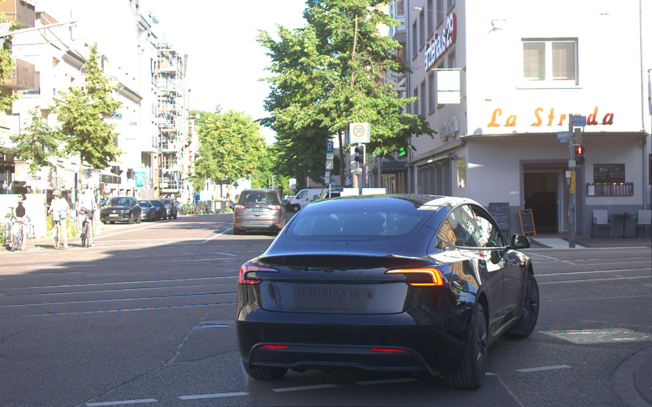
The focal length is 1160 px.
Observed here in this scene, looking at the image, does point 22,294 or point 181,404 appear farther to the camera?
point 22,294

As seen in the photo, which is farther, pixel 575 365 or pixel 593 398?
pixel 575 365

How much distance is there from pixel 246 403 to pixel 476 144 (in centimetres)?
2977

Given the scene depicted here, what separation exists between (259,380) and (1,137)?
4122 centimetres

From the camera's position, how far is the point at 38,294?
1651cm

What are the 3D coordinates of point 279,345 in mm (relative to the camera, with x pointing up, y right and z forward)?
(-994, -302, 7972)

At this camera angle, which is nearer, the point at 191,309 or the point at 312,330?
the point at 312,330

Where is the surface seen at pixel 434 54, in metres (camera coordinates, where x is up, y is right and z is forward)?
(6.18, 4.77, 50.06)

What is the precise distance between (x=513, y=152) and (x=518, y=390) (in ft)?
93.8

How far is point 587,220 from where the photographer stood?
122 ft

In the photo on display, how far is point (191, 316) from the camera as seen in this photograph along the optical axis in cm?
1334

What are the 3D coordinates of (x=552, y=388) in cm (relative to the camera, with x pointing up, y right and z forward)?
(-143, 174, 886)

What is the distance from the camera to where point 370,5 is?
40185 millimetres

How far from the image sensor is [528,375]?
9.30m

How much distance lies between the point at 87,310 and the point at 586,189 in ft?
67.2

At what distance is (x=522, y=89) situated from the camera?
3671 centimetres

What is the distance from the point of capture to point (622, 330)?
12086 mm

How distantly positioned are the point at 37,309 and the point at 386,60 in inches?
1105

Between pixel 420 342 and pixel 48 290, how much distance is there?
10601mm

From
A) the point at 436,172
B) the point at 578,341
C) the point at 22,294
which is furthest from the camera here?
the point at 436,172

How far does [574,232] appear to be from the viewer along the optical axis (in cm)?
3888

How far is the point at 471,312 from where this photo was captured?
7.91 meters

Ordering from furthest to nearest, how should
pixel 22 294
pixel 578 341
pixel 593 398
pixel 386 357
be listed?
pixel 22 294 → pixel 578 341 → pixel 593 398 → pixel 386 357
